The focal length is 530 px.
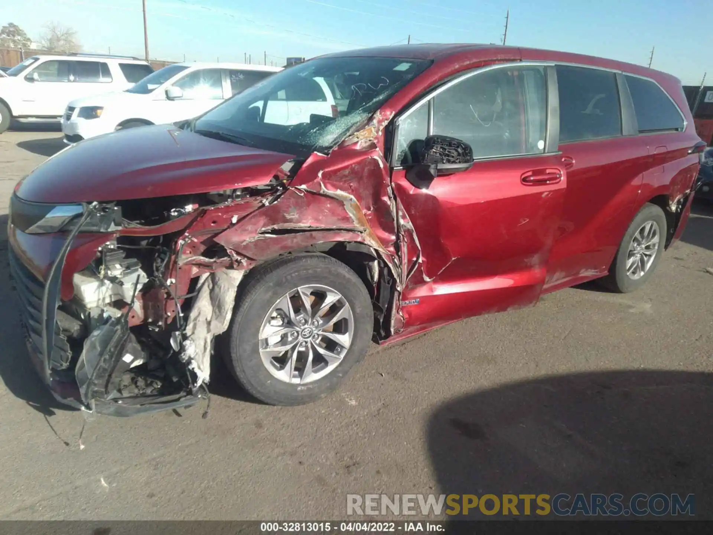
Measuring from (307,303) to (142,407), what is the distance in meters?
0.94

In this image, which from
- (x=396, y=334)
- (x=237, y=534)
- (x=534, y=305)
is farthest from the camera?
(x=534, y=305)

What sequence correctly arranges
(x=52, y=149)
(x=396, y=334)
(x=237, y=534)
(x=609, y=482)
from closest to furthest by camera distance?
(x=237, y=534) < (x=609, y=482) < (x=396, y=334) < (x=52, y=149)

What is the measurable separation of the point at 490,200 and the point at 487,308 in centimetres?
76

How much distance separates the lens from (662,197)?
4617 millimetres

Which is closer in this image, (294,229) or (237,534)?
(237,534)

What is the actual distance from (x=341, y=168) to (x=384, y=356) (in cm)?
140

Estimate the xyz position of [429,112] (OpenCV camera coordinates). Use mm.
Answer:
(425, -904, 3070)

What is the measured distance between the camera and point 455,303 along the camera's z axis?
3346 mm

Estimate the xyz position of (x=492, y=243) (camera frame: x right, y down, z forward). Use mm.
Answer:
(856, -151, 3318)

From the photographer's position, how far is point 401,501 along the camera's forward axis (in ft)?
7.92

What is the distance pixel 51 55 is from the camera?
13562 mm

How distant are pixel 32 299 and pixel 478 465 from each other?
2309mm

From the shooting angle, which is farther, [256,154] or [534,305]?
[534,305]

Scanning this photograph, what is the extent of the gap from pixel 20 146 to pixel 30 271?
1102cm

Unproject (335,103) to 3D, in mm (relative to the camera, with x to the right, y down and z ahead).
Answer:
(-131, -1042, 3346)

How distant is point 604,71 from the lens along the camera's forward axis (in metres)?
4.08

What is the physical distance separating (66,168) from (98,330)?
1.08 metres

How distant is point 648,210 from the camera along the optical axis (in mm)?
4488

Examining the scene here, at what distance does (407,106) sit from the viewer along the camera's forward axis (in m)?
2.99

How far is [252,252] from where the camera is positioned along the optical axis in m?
2.57

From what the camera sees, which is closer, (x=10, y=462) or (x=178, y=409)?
(x=10, y=462)

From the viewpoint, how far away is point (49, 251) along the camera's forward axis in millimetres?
2418
